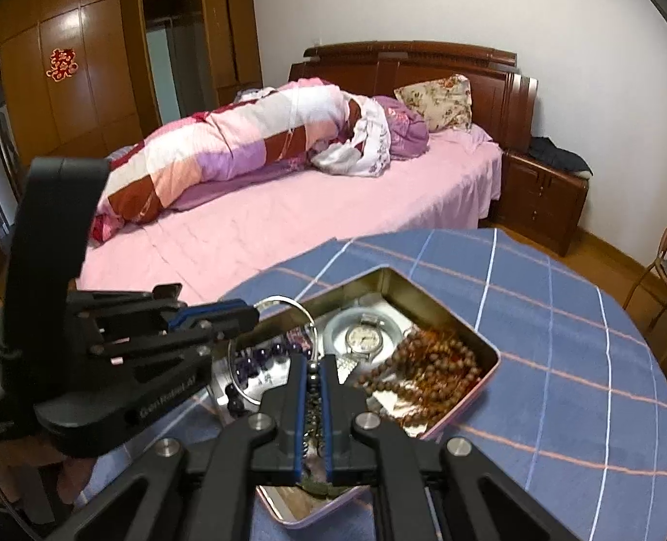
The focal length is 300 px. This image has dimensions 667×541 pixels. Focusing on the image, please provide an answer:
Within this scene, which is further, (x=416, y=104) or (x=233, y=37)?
(x=233, y=37)

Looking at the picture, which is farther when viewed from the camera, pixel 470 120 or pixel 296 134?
pixel 470 120

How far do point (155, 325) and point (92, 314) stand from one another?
41 mm

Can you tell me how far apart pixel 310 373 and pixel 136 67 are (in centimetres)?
280.6

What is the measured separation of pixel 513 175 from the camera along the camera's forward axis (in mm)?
1396

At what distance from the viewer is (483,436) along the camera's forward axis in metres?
0.193

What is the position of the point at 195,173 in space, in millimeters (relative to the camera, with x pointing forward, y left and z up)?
(821, 422, 308)

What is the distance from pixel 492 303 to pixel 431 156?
1.082 m

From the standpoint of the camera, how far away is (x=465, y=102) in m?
1.420

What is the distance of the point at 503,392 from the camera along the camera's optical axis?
0.221 metres

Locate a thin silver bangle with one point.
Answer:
(306, 313)

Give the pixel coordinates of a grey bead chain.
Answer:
[313, 413]

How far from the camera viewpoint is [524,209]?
1431 millimetres

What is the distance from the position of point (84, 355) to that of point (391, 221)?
0.743m

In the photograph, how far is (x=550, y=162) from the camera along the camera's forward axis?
1.265m

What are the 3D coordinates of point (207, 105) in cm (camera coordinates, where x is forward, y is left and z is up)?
(252.1, 124.9, 172.0)

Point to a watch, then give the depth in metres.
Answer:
[364, 338], 0.271 metres

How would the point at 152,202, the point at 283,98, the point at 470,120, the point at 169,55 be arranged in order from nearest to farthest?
the point at 152,202 < the point at 283,98 < the point at 470,120 < the point at 169,55

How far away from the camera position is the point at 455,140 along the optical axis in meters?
1.388

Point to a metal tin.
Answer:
(488, 345)

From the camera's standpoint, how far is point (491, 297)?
30.8cm
